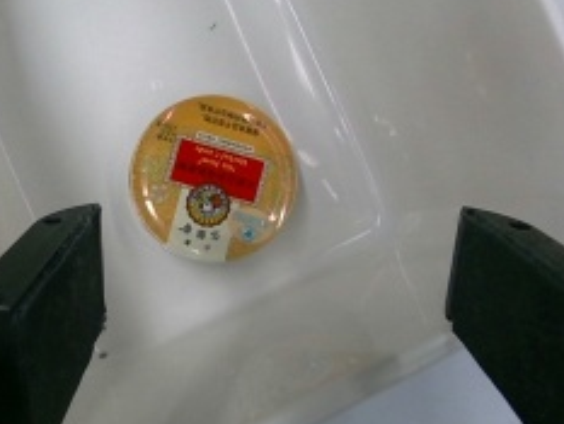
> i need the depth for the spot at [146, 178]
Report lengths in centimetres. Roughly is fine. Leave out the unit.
21
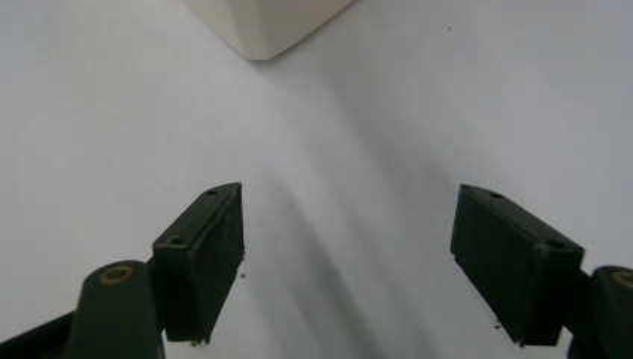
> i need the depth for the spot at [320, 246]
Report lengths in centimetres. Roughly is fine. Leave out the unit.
14
